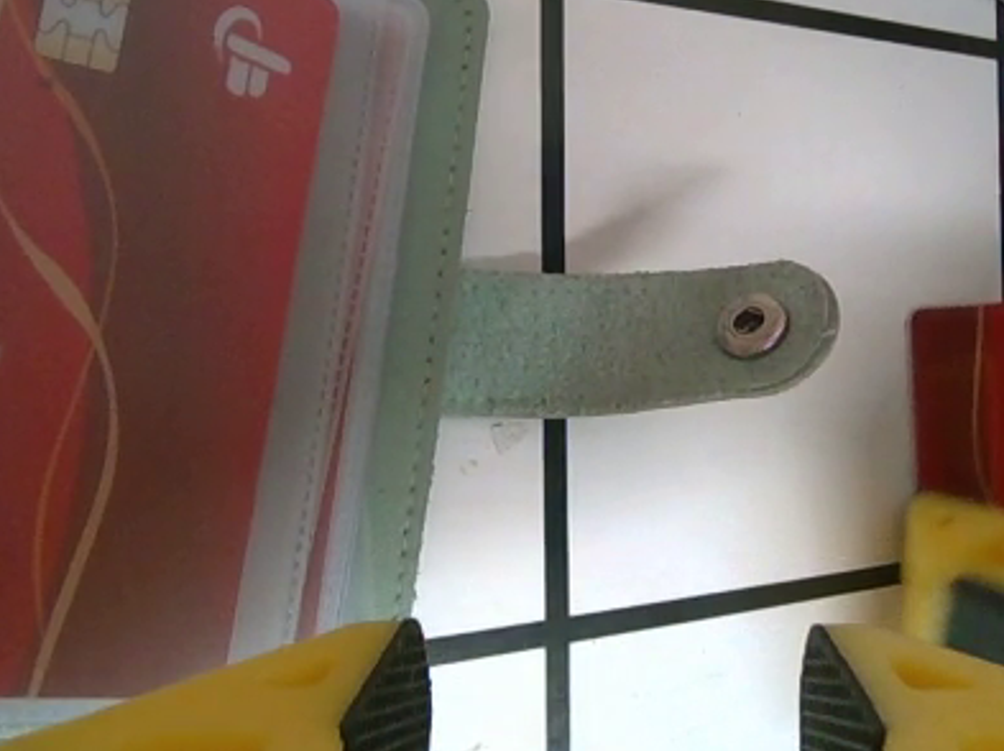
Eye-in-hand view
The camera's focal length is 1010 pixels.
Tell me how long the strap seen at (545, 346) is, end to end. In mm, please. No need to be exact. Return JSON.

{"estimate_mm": 54}

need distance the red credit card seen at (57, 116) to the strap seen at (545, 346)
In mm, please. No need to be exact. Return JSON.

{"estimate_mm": 69}

